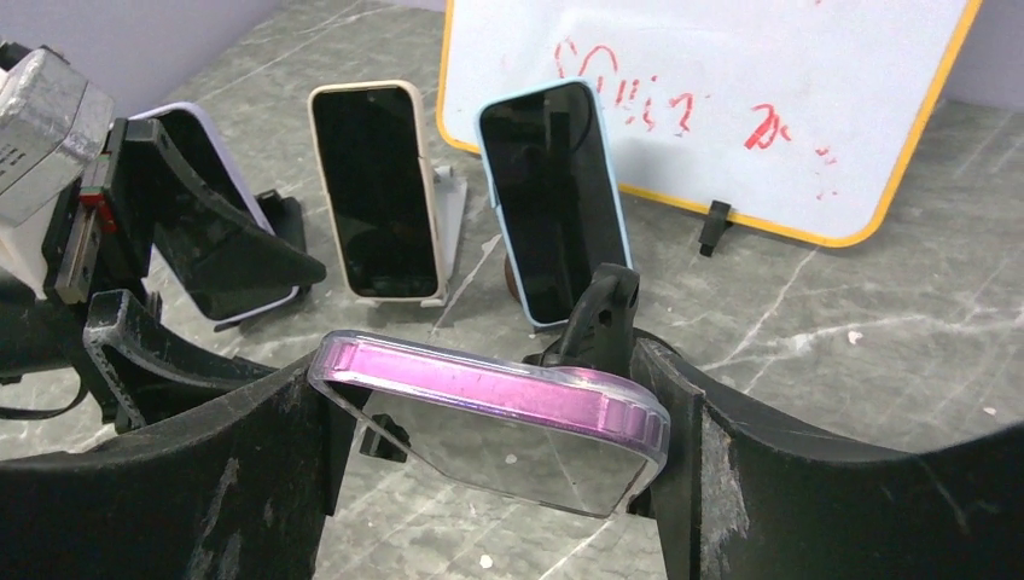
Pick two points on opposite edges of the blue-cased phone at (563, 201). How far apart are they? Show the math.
Physical size ≈ 7.5 cm
Opposite edges: (498, 216), (617, 190)
Size in pixels = √((617 - 498)² + (216 - 190)²) = 122 px
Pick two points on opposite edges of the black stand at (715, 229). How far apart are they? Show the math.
Physical size ≈ 4.1 cm
Opposite edges: (703, 256), (727, 203)
Size in pixels = √((727 - 703)² + (256 - 203)²) = 58 px
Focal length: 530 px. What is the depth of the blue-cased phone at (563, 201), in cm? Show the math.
Distance from the camera = focal length · physical size / size in pixels = 530 · 7.5 / 122 = 32.6 cm
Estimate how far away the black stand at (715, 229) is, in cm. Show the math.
Distance from the camera = focal length · physical size / size in pixels = 530 · 4.1 / 58 = 37.5 cm
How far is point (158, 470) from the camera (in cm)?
6.7
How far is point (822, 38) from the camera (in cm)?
31.7
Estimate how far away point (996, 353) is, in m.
0.313
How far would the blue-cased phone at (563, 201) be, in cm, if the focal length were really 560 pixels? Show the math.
Distance from the camera = focal length · physical size / size in pixels = 560 · 7.5 / 122 = 34.4 cm
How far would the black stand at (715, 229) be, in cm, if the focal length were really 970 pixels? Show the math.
Distance from the camera = focal length · physical size / size in pixels = 970 · 4.1 / 58 = 68.6 cm
